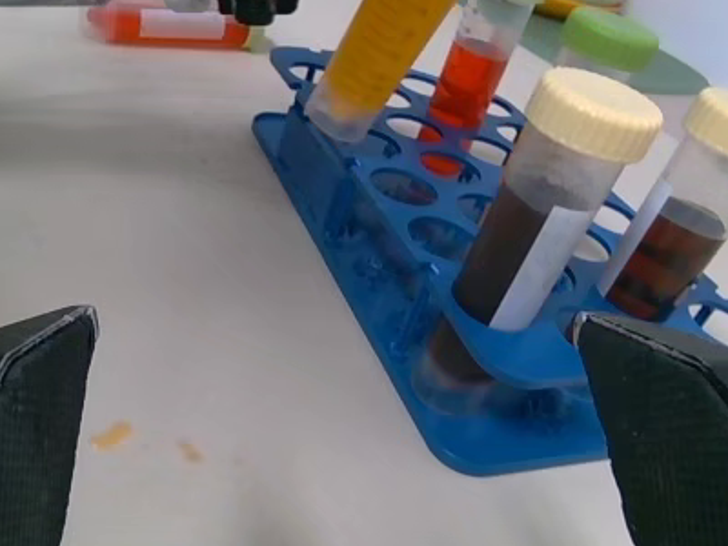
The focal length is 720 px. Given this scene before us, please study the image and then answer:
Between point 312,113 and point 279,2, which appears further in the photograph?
point 312,113

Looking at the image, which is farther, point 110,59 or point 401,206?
point 110,59

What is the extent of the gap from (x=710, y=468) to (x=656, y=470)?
0.01 metres

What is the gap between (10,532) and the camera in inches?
2.58

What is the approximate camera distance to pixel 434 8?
0.26 metres

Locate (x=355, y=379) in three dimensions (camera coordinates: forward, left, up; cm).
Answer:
(25.7, 0.3, -3.8)

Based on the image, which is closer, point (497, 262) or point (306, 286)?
point (497, 262)

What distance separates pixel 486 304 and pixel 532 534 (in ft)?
0.23

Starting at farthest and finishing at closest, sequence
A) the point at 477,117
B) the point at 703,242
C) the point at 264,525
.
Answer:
the point at 477,117 → the point at 703,242 → the point at 264,525

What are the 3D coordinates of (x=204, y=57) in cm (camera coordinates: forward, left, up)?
(46.1, 10.3, 14.0)

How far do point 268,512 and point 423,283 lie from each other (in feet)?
0.30

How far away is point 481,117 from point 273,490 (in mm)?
238

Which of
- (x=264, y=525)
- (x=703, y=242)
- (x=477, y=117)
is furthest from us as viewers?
(x=477, y=117)

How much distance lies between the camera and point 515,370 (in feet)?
0.72

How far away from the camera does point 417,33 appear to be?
271mm

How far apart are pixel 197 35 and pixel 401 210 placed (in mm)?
261

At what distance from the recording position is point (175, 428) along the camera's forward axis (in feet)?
0.70

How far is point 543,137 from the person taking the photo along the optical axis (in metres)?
0.20

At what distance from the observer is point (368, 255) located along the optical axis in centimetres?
29.7

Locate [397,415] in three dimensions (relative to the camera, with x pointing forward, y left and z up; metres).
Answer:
(0.249, -0.011, -0.049)

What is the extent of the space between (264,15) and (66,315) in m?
0.17

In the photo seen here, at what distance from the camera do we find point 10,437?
0.217 feet

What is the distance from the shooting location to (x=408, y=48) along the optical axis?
27.6 cm
